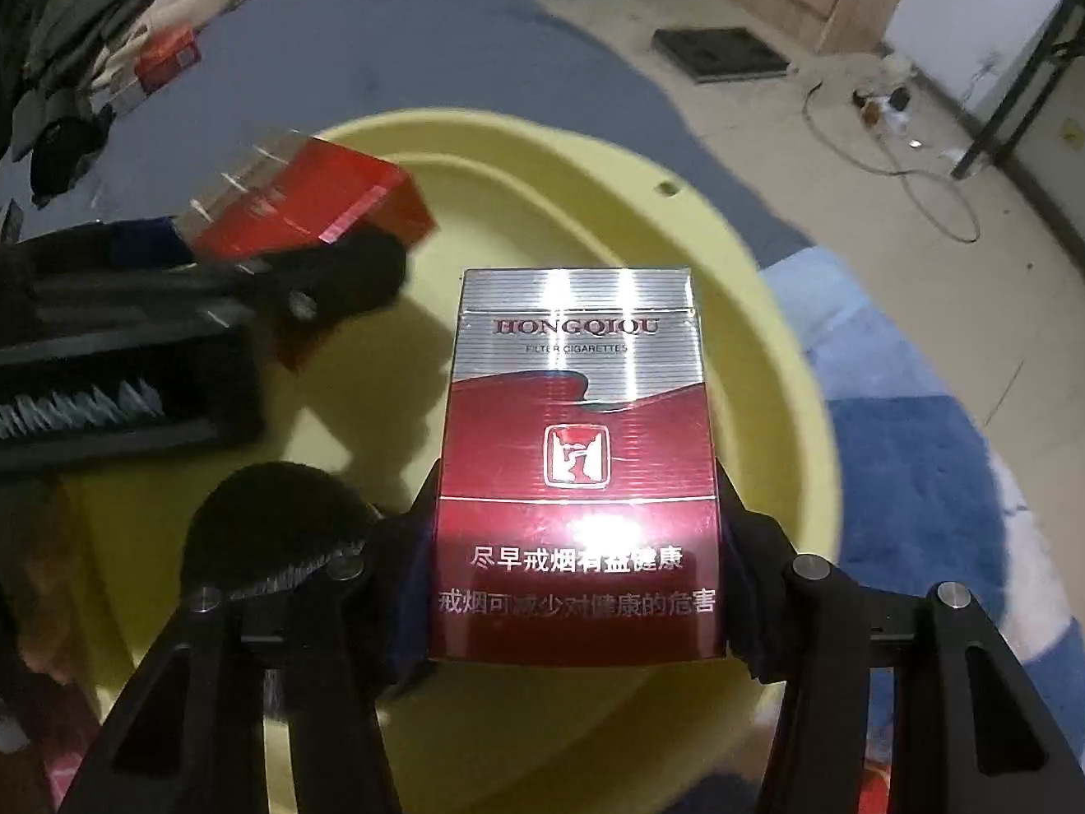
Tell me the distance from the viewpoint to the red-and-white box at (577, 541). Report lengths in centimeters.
Somewhere near 9.5 cm.
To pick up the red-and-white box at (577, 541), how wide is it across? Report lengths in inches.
Maybe 2.2 in.
